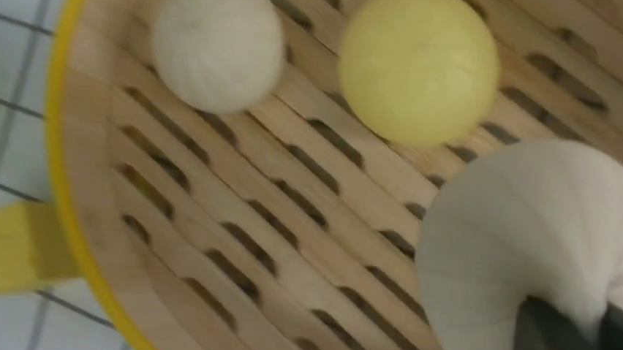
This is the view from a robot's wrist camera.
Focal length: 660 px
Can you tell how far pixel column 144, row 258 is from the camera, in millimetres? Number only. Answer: 274
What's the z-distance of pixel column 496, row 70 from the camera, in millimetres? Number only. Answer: 238
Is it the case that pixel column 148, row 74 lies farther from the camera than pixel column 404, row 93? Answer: Yes.
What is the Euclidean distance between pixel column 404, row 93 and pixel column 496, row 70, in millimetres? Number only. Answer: 35
